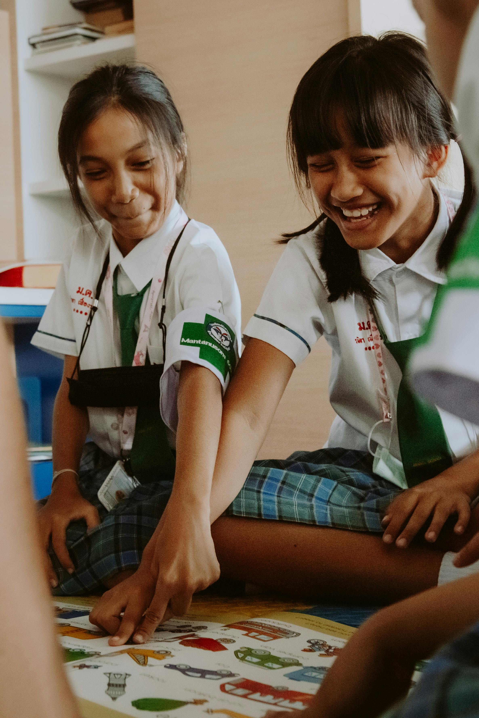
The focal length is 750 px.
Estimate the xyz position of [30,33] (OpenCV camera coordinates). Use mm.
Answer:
(-572, -892, 2068)

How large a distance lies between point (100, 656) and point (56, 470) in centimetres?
49

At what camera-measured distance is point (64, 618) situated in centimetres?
78

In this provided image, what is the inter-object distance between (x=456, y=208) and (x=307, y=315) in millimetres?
249

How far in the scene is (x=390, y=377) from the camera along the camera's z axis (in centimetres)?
95

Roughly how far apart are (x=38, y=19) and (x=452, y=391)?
2181 millimetres

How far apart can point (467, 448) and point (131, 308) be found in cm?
49

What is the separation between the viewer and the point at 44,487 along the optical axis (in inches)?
60.2

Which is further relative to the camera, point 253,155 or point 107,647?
point 253,155

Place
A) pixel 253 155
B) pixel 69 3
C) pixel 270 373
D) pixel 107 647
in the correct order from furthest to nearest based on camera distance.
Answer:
1. pixel 69 3
2. pixel 253 155
3. pixel 270 373
4. pixel 107 647

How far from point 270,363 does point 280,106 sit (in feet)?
2.98

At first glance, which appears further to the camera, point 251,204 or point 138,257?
point 251,204

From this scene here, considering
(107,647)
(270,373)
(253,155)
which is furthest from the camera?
(253,155)

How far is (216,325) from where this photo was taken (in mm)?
907

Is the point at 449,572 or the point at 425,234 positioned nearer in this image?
the point at 449,572

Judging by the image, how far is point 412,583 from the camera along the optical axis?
2.58 ft

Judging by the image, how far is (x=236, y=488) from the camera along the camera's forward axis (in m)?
0.84

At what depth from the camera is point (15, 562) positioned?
302mm

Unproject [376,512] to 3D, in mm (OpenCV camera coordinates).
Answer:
(151, 169, 832)

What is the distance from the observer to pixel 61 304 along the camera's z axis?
1194mm

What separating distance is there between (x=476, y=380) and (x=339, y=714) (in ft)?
0.72

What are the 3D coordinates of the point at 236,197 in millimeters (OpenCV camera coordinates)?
(-6, -366, 1712)

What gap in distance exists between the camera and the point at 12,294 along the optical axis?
1452mm
